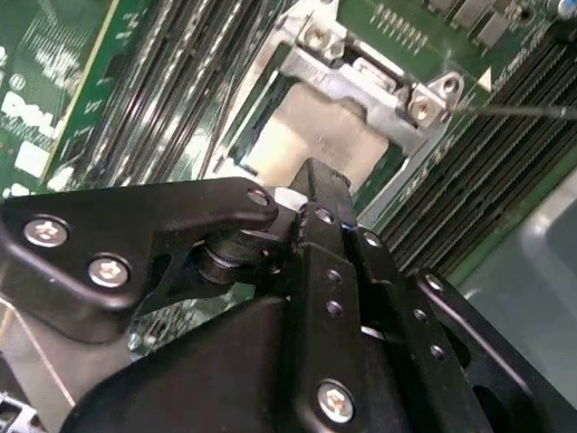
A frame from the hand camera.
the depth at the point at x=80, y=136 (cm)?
Close to 16.1 cm.
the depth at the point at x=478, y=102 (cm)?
Close to 16.6 cm.
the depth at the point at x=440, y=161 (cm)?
Close to 17.6 cm.
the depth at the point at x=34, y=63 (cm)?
Close to 16.6 cm.
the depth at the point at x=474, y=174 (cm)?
Close to 17.7 cm.
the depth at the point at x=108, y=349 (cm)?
Close to 7.1 cm.
